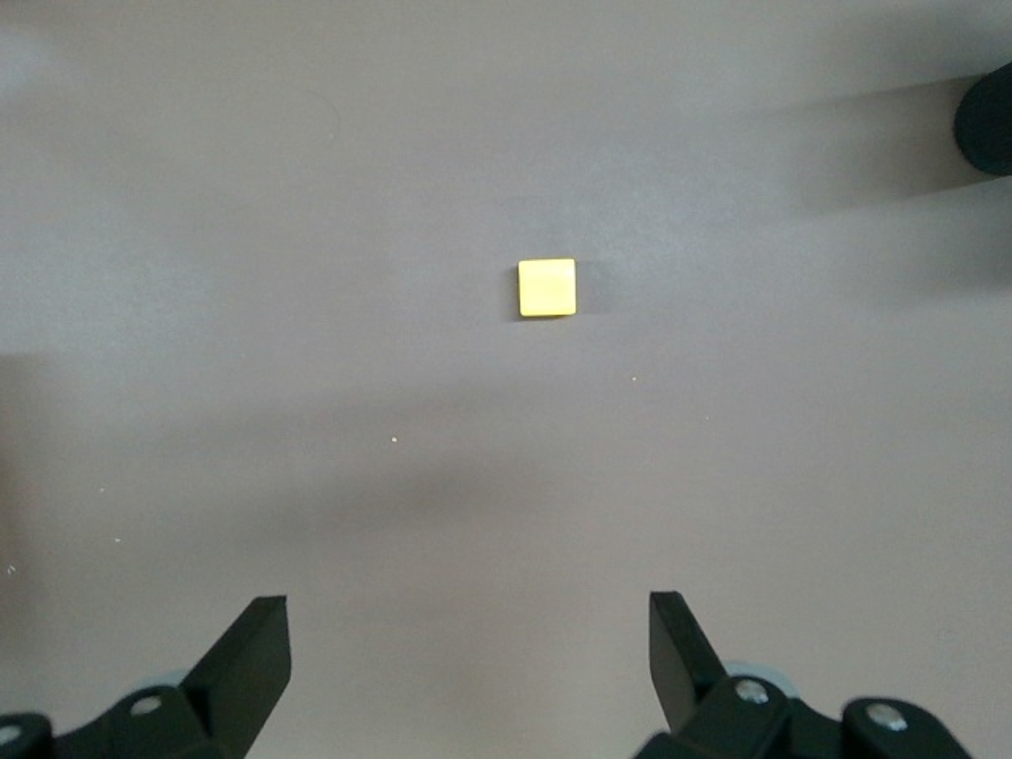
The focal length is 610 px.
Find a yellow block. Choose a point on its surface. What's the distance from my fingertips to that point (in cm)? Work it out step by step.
Where the fingertips would meet: at (469, 604), depth ≈ 16.4 cm
Yellow block: at (549, 277), depth ≈ 55.1 cm
Ahead = object depth - fingertip depth = 55.1 - 16.4 = 38.7 cm
Right of the fingertips ≈ 4.6 cm
Down from the fingertips ≈ -15.4 cm
Straight-line distance = sqrt(ahead^2 + right^2 + down^2) = sqrt(38.7^2 + 4.6^2 + (-15.4)^2) = 41.9 cm
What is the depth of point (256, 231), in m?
0.591
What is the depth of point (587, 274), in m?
0.588
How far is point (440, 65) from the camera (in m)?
0.566
